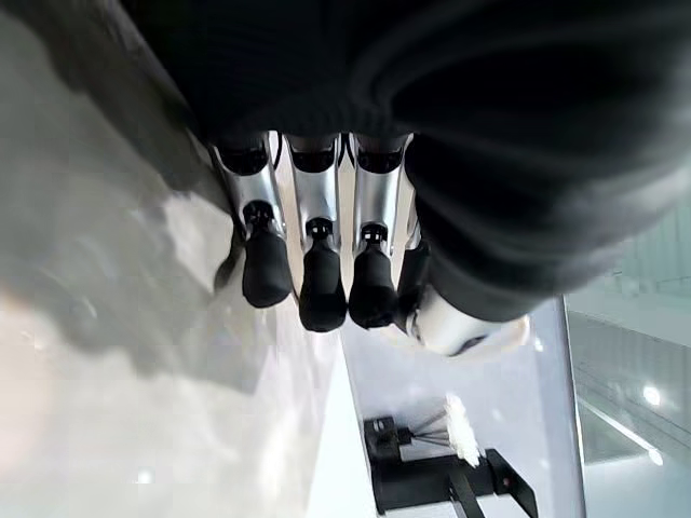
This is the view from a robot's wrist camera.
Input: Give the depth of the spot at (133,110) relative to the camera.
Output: 7.1 centimetres.
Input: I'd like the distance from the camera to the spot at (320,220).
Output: 13.2 centimetres.
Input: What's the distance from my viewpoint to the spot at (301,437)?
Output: 18.9 centimetres.
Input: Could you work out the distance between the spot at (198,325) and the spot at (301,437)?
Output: 12.4 centimetres.
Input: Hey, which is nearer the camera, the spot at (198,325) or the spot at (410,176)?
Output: The spot at (410,176).
